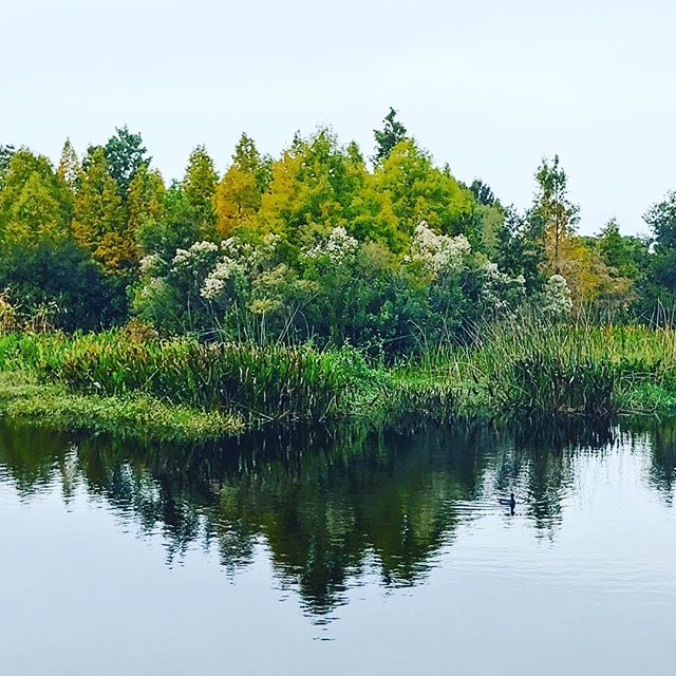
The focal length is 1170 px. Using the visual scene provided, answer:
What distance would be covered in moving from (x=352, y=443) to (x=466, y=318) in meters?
7.77

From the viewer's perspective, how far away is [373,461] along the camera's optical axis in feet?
54.9

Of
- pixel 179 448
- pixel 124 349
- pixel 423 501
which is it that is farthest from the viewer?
pixel 124 349

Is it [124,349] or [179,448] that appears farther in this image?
[124,349]

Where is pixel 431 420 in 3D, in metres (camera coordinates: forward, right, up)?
(20.58, 1.65, -1.46)

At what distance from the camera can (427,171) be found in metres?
29.8

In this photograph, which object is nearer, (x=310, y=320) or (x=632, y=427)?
(x=632, y=427)

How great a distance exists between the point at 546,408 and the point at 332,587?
1055cm

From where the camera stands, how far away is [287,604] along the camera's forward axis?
10.0m

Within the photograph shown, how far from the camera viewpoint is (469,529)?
41.1 ft

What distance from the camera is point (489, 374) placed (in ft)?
69.1

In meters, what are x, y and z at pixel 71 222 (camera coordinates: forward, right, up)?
(34.81, -7.95, 3.45)

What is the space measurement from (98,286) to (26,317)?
237 cm

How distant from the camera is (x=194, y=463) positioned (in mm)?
16344

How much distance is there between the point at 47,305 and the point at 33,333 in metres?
3.63

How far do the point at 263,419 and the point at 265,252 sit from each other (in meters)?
7.58

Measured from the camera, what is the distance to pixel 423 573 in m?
11.0

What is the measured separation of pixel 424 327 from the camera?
24344 millimetres

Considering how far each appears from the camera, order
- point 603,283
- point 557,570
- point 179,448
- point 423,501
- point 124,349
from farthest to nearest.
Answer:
point 603,283 → point 124,349 → point 179,448 → point 423,501 → point 557,570

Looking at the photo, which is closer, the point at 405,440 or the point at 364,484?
the point at 364,484

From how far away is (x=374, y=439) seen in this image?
61.0ft

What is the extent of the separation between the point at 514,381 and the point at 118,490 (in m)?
8.52

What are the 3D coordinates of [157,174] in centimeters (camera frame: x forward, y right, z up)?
(3738, -576, 522)
